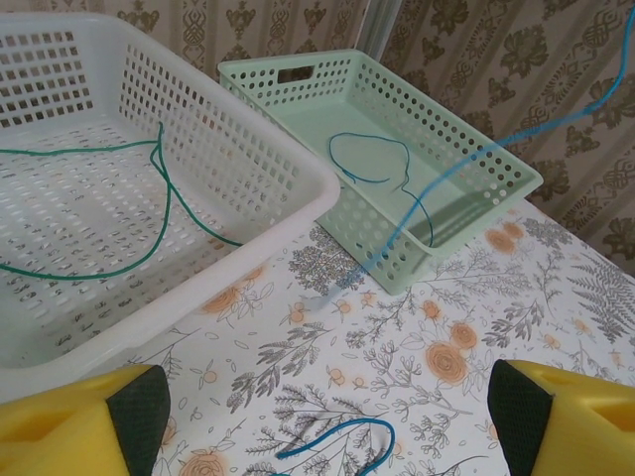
Input: Identify the one closer to the camera: the white perforated plastic basket at pixel x=238, y=150 or the pale green perforated plastic basket at pixel x=474, y=139.
Output: white perforated plastic basket
Input: Which of these is closer to the viewer: point x=374, y=390 or the flower-printed table cover at pixel x=446, y=327?
Output: point x=374, y=390
Input: is point x=522, y=235 nearer to camera compared to point x=101, y=240
(Y/N)
Output: N
Input: Find which of point x=277, y=319 and point x=491, y=72 lies farther from the camera.
Output: point x=491, y=72
